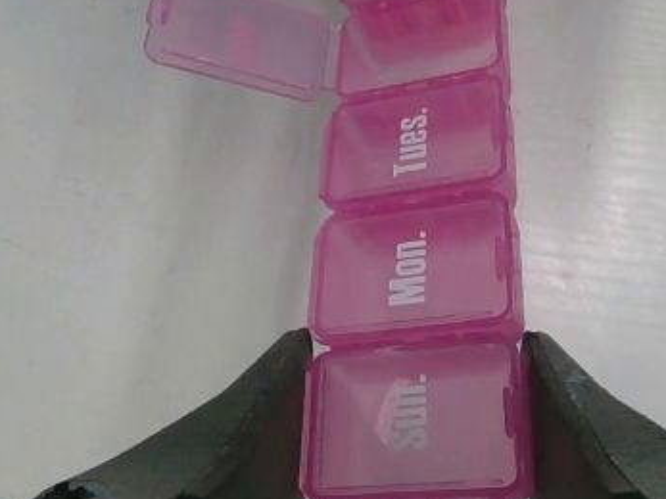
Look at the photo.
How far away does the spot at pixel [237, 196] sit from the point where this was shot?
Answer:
26.1 cm
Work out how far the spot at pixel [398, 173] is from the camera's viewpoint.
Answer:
14.7 cm
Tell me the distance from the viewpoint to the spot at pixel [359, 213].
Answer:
14.9 cm
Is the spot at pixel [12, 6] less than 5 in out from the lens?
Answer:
no
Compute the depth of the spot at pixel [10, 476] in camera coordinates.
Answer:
26.5 cm
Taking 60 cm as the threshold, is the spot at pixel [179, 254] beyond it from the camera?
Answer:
no
